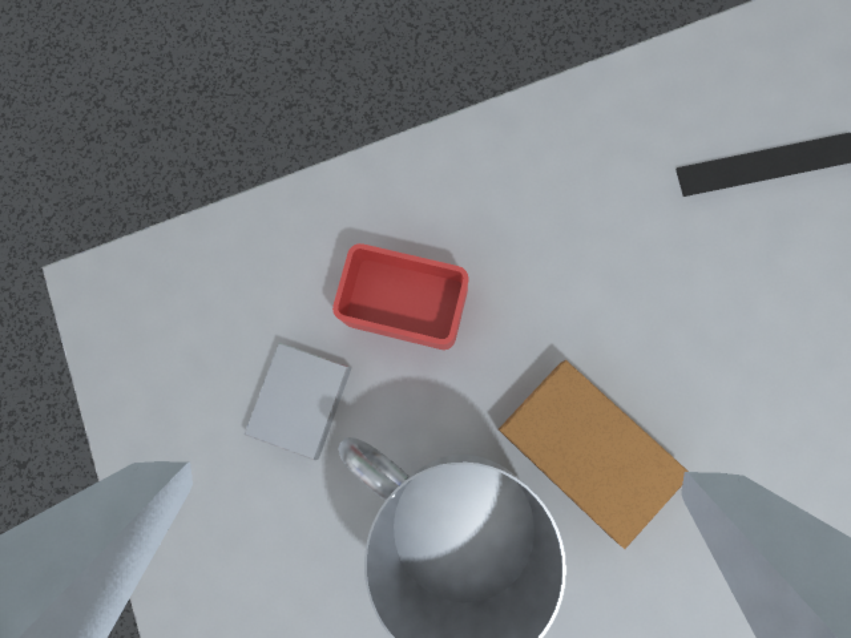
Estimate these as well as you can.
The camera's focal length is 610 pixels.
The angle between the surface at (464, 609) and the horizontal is 87°.
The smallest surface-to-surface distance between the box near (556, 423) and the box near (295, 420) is 9.7 cm.
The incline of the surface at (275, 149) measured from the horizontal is 0°.
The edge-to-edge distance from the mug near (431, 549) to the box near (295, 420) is 3.0 cm.
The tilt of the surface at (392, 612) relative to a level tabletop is 89°.
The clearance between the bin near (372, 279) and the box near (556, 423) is 5.5 cm.
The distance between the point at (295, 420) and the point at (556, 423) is 15.3 cm.
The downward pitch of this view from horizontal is 80°.
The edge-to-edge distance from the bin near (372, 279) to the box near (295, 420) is 2.4 cm.
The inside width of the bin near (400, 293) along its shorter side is 4.1 cm.
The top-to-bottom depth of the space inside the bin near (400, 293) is 2.7 cm.
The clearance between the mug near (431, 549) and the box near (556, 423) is 1.2 cm.
